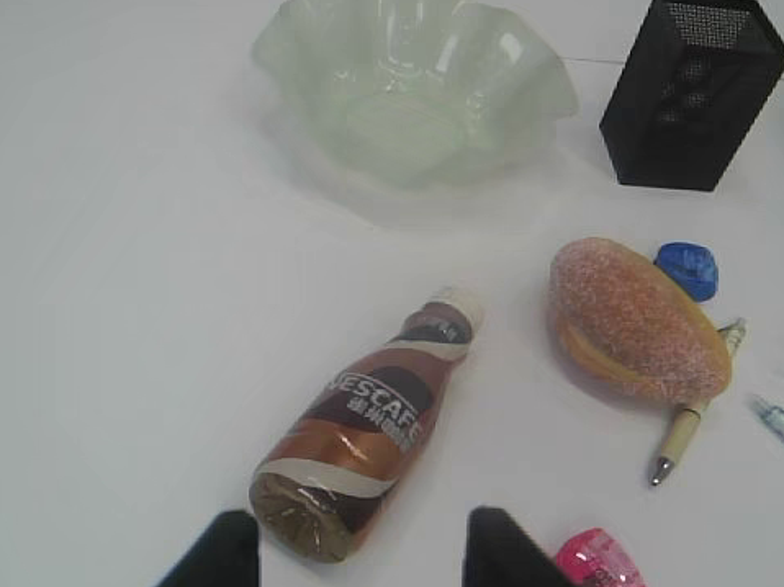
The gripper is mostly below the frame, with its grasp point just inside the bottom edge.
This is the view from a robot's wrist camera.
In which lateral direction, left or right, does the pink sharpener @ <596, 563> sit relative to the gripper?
For the pink sharpener @ <596, 563>, it's right.
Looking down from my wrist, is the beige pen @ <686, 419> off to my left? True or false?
false
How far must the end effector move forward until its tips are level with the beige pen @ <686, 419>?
Looks like 29.6cm.
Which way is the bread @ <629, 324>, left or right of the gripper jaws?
Going by the photo, right.
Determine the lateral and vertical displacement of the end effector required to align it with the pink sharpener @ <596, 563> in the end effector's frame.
Shift 11.0cm right and 14.9cm down.
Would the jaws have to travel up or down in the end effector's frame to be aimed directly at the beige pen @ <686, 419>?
The gripper should go down.
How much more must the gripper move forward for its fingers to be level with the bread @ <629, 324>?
29.6cm more.
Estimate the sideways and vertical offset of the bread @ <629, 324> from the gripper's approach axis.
Go 14.2cm right and 6.2cm down.
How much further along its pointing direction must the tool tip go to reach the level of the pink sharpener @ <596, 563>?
About 21.1cm, forward only.
